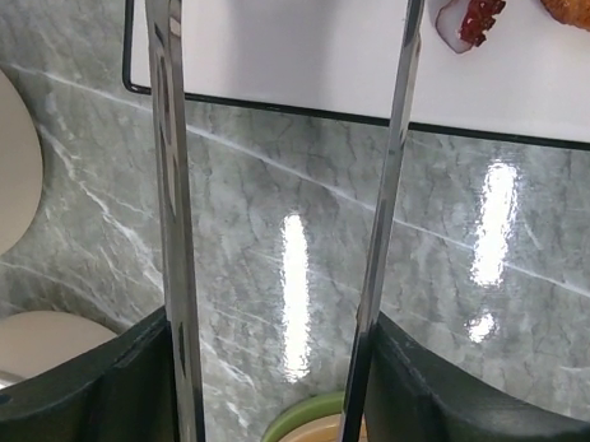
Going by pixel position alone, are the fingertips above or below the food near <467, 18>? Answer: below
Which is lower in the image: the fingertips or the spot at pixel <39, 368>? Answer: the spot at pixel <39, 368>
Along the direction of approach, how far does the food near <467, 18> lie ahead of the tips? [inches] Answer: 3.4
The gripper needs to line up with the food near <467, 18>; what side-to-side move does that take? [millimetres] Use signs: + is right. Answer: 63
